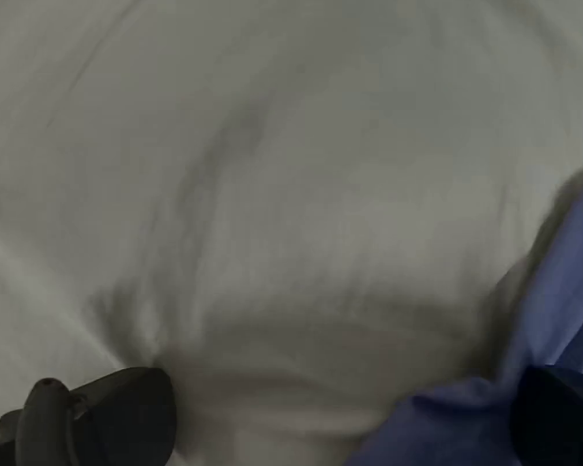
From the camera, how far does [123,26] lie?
112mm

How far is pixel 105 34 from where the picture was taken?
0.112 metres

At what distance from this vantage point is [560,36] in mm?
91

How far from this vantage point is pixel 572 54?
90 millimetres

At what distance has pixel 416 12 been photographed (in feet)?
0.327

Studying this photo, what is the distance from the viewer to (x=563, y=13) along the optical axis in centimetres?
9.3
